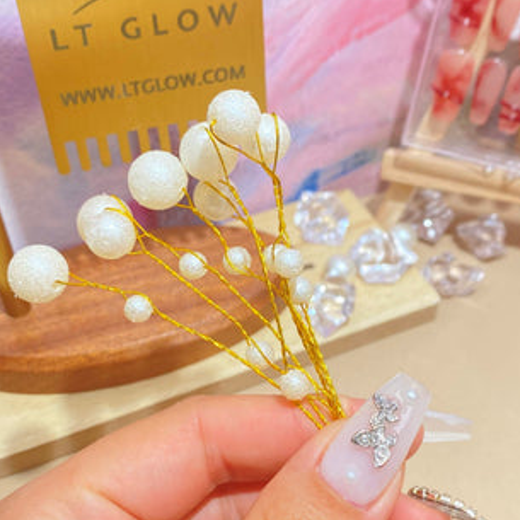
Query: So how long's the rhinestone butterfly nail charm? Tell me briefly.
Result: Somewhere around 0.013m.
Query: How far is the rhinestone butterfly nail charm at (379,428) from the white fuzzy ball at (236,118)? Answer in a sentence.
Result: I'd say 0.066m.
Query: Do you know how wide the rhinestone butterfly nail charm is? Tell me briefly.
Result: The rhinestone butterfly nail charm: about 0.007m.
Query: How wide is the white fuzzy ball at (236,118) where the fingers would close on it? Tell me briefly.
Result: About 0.013m, judging by the image.
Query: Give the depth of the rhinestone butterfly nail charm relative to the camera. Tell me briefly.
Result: About 0.190m from the camera.
